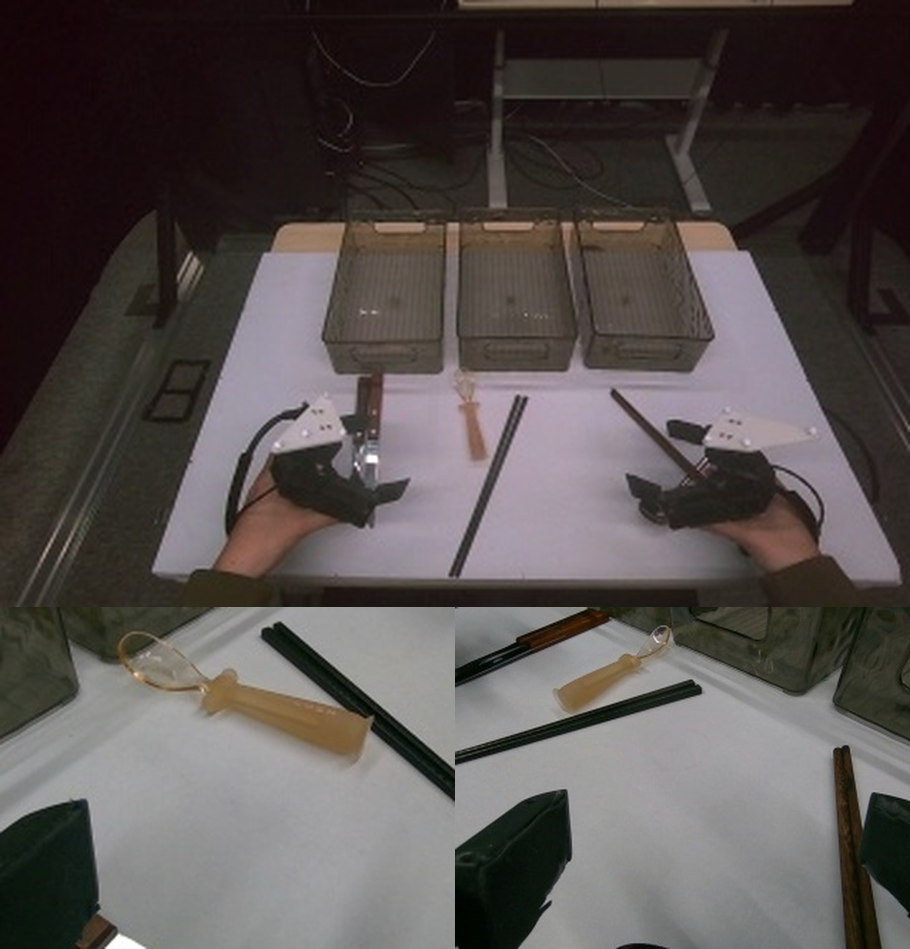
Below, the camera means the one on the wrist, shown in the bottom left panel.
The point at x=291, y=634: more than 0.5 metres from the lens or not?
Answer:
no
ok so the point at x=23, y=847 and the point at x=357, y=659, which one is further away from the camera in this shot
Answer:
point at x=357, y=659
For this image, determine the depth of the point at x=278, y=772. I need it in metres. Number only.
Answer:
0.195
camera distance: the point at x=281, y=904 less than the point at x=85, y=871?
Answer:
no
Depth to the point at x=200, y=657, please. I need it in metres. Number only.
Answer:
0.250
How far apart are the point at x=200, y=657 and the point at x=357, y=659 in real space, point to point in metres? Number only.
Answer:
0.090
